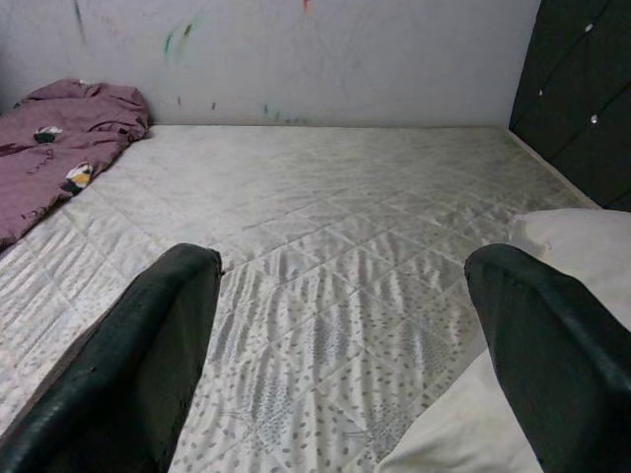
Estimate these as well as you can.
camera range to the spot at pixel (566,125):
40 inches
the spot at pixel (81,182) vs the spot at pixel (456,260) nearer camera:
the spot at pixel (456,260)
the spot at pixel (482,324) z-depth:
4 inches
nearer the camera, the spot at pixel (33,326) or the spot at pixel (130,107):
the spot at pixel (33,326)
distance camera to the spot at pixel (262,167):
43 inches
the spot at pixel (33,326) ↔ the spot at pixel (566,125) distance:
49 inches
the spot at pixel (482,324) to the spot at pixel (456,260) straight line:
27 inches
